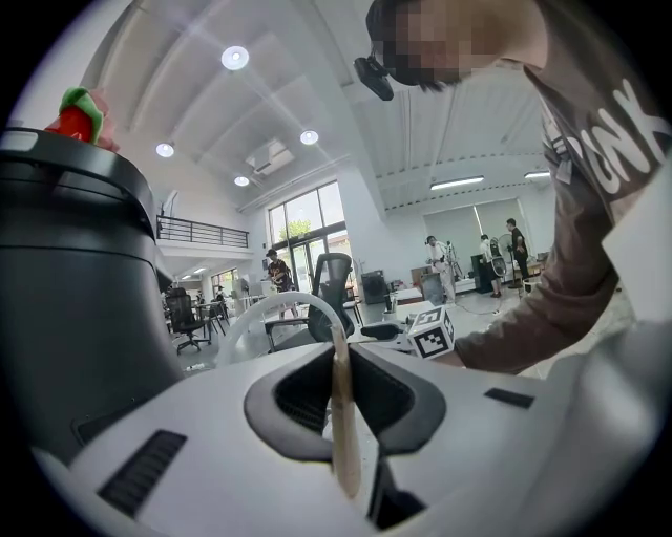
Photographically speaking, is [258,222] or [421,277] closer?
[421,277]

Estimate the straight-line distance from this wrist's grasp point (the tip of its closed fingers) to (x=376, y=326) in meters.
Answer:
0.303

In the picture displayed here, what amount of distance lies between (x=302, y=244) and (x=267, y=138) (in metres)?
3.683

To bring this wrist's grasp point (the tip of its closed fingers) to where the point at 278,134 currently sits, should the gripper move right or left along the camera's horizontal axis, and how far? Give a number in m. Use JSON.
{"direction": "left", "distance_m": 1.690}

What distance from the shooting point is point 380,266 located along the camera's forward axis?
4508mm

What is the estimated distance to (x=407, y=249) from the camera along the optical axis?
4289 mm

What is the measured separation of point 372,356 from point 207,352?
10.496ft

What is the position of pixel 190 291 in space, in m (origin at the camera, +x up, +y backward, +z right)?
(-0.923, -4.877, -5.792)

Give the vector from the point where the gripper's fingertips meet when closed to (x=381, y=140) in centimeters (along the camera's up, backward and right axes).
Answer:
(185.7, -172.8, 60.6)

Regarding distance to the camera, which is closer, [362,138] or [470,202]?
[362,138]

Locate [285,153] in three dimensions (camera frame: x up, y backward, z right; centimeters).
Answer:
(365.0, -428.6, -168.8)

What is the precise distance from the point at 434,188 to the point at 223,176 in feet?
22.686

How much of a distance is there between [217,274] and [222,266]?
361 millimetres

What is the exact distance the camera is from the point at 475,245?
12.373ft

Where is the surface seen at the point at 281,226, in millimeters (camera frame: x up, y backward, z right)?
(1618, -5845, -2171)

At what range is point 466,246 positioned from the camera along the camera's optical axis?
386.0 cm

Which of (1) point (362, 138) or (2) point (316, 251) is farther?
(2) point (316, 251)

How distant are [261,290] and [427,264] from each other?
418.6 centimetres

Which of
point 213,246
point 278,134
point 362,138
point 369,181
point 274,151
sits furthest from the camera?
point 213,246

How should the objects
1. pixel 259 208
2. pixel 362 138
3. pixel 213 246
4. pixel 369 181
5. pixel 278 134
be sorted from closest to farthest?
pixel 362 138 < pixel 369 181 < pixel 278 134 < pixel 213 246 < pixel 259 208

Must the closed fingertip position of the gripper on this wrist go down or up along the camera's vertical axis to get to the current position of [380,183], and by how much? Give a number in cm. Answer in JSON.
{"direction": "up", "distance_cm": 172.2}

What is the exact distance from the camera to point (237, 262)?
6.240 meters

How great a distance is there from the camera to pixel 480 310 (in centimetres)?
239.0

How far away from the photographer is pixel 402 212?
4.287m

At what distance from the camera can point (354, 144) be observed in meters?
1.592

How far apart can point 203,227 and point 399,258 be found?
6.616 metres

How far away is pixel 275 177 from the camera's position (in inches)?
202.16
